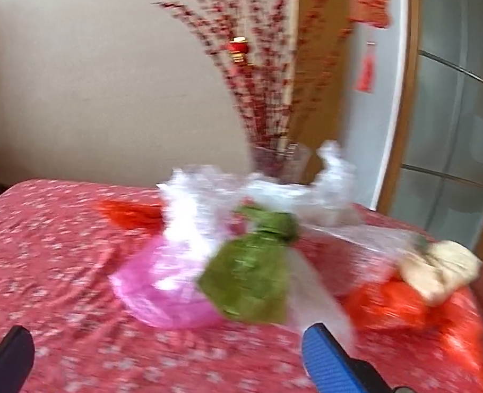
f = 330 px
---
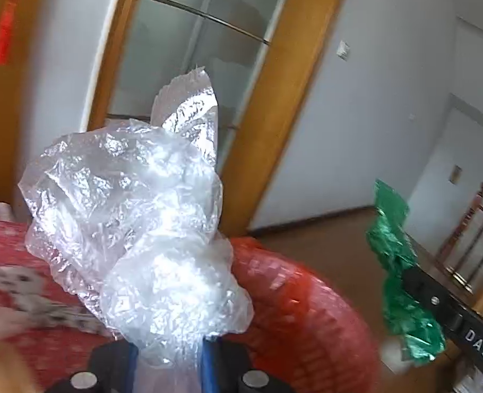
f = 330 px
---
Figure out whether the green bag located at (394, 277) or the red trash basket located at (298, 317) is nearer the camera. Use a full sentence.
Of the red trash basket located at (298, 317) and the green bag located at (394, 277), the one in front from the camera's view is the green bag.

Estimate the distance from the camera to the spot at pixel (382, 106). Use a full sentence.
The z-distance from the camera to the spot at pixel (382, 106) is 2344 mm.

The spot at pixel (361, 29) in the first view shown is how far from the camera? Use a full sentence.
The camera sees the spot at pixel (361, 29) in the first view shown at a depth of 849 mm.

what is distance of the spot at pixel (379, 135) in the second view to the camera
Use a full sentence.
The scene depth at the spot at pixel (379, 135) in the second view is 2624 mm.

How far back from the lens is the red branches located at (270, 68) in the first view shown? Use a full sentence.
From where the picture was taken, the red branches located at (270, 68) in the first view shown is about 594 mm away.

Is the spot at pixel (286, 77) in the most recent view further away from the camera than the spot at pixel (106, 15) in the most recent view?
Yep

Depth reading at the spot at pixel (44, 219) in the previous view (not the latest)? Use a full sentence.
The camera is separated from the spot at pixel (44, 219) in the previous view (not the latest) by 361 mm.

